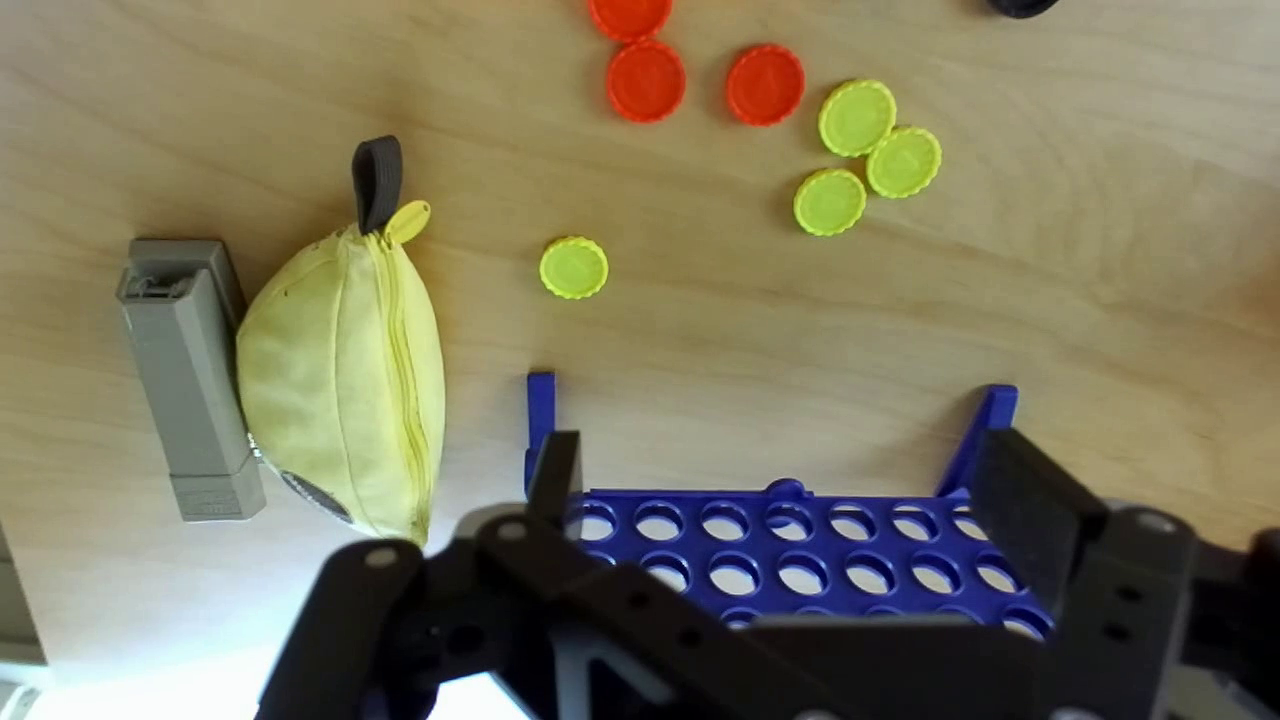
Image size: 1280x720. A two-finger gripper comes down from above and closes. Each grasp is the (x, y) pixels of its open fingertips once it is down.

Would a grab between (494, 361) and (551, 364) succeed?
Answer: No

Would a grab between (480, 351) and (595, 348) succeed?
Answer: No

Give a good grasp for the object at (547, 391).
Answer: [[510, 392], [575, 392]]

